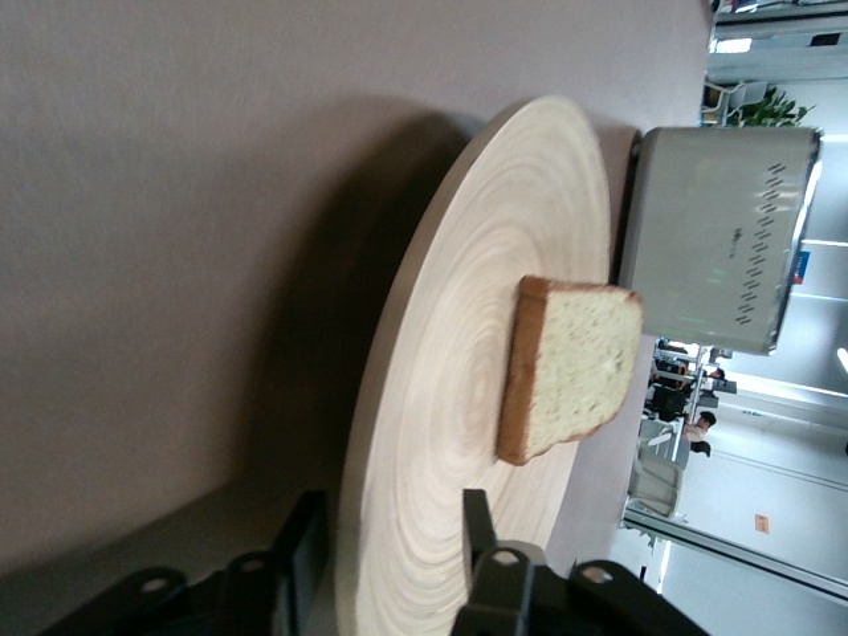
the bread located at (575, 330) side relative to gripper (left/right) - Right.
EE-frame vertical error the bare light-wood plate located at (520, 208) - 4 inches up.
L/R of the bare light-wood plate located at (520, 208) w.r.t. gripper - Right.
the bread located at (575, 330) along-axis offset from the gripper tips - 6 inches.
distance from camera to the bare light-wood plate located at (520, 208) - 10 inches.
required vertical gripper shift to the bread located at (575, 330), wrist frame - 2 inches up.
